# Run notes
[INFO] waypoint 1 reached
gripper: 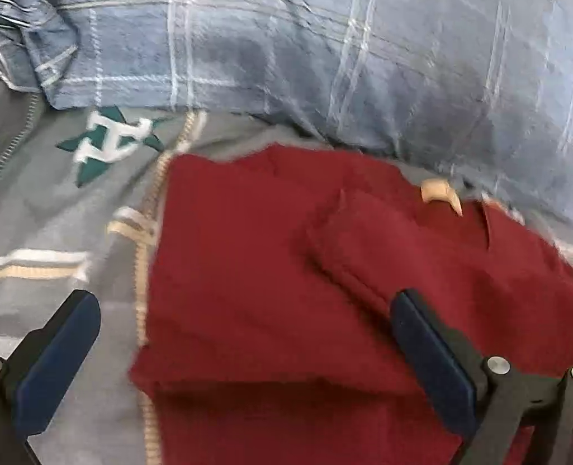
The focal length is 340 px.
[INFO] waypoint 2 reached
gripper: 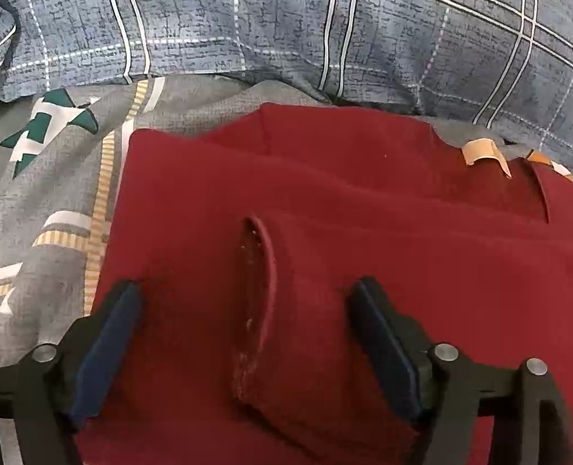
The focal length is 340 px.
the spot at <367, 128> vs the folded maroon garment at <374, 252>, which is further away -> The spot at <367, 128>.
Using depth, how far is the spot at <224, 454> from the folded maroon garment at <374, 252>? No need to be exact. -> Roughly 0.09 meters.
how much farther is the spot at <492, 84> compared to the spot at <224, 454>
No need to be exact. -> Roughly 0.14 meters.
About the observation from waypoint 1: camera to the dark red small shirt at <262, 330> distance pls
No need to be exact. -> Roughly 0.15 meters.
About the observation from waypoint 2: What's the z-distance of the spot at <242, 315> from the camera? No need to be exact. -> Roughly 0.11 meters.
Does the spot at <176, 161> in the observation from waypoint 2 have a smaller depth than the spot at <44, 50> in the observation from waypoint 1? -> Yes.
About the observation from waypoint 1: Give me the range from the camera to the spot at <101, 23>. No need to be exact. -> Roughly 0.21 meters.
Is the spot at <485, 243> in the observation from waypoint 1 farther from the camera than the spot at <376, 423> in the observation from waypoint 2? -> Yes.
